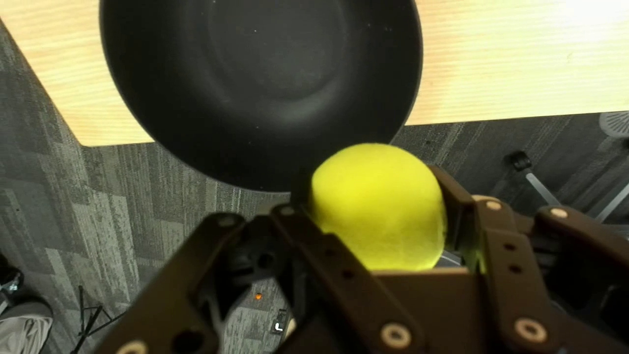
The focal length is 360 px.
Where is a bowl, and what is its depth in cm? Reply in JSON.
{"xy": [275, 54], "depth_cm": 25.4}
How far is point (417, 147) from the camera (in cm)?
133.4
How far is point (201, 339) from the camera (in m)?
0.077
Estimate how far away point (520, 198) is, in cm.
146.9
